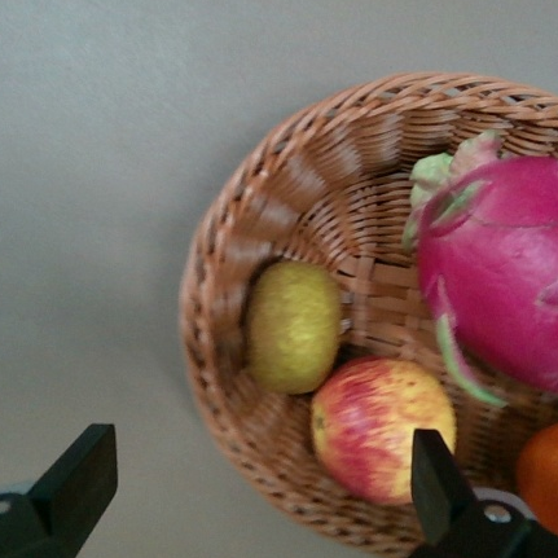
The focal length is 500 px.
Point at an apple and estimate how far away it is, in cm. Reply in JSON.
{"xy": [372, 405], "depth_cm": 23.1}
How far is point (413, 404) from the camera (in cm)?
23.1
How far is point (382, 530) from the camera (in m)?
0.26
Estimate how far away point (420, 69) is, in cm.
29.5
